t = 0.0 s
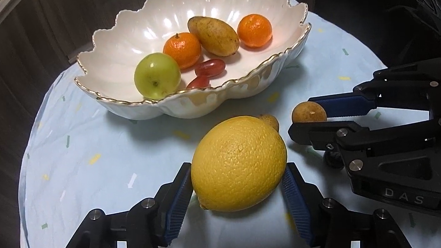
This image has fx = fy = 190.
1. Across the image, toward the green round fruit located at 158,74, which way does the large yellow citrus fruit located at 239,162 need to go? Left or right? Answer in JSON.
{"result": "left"}
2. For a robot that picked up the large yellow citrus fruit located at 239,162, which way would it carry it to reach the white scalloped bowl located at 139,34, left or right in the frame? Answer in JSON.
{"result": "left"}
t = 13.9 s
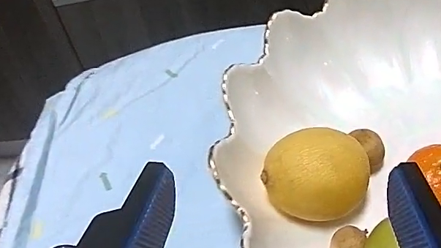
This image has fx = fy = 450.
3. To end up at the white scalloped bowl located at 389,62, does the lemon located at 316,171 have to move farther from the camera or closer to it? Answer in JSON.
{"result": "farther"}
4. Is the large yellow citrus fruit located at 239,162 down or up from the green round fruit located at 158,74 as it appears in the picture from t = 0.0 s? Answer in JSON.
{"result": "down"}
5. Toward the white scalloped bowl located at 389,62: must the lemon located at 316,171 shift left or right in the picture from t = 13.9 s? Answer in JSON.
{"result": "right"}
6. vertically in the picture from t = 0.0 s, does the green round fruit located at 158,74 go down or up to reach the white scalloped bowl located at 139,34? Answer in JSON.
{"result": "up"}
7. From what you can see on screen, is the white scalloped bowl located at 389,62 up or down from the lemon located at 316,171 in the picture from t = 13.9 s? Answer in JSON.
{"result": "up"}
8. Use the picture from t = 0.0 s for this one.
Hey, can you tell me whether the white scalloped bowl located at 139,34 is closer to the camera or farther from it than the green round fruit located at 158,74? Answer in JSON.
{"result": "farther"}
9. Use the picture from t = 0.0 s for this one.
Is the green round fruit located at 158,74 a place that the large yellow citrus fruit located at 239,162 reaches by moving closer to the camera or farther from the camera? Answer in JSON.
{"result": "farther"}
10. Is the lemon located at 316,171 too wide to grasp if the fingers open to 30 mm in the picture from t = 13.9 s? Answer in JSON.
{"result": true}
